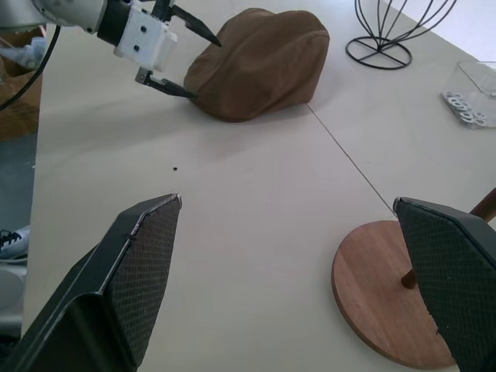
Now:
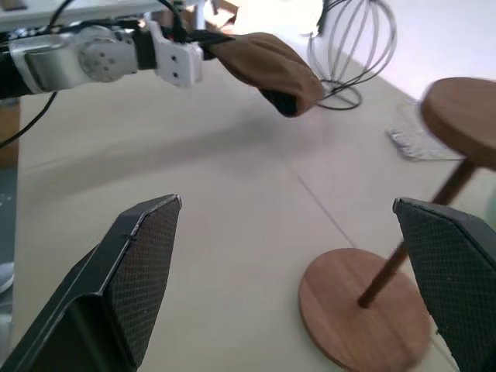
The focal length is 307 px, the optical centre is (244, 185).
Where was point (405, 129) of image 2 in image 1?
[463, 92]
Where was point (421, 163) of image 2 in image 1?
[481, 130]
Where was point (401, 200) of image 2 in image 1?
on the gripper
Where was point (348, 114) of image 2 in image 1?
[395, 74]
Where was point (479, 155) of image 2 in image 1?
out of view
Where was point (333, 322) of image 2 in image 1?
[371, 300]
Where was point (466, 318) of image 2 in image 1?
on the gripper
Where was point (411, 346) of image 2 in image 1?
hidden
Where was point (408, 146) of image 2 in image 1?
[466, 110]
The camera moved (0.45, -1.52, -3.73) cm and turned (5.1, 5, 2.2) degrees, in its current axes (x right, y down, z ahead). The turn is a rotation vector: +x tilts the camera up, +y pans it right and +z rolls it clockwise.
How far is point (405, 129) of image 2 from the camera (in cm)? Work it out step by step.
Match in image 1: (463, 92)
Lens distortion: small
Without the rotation = (463, 92) rotated by (-5.1, -5, -2.2) degrees = (418, 118)
Disparity in x = 418 - 405 = 13 px
Pixels from centre = 418 - 244 = 174 px
Depth = (focal length * move right - pixels from centre * move ahead) / disparity = (307 * 0.45 - 174 * (-3.73)) / 13 = (138.15 - (-649.02)) / 13 = 787.17 / 13 = 60.6 cm
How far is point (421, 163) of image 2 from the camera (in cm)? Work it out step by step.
Match in image 1: (481, 130)
Lens distortion: small
Without the rotation = (481, 130) rotated by (-5.1, -5, -2.2) degrees = (437, 152)
Disparity in x = 437 - 421 = 16 px
Pixels from centre = 437 - 244 = 193 px
Depth = (focal length * move right - pixels from centre * move ahead) / disparity = (307 * 0.45 - 193 * (-3.73)) / 16 = (138.15 - (-719.89)) / 16 = 858.04 / 16 = 53.6 cm
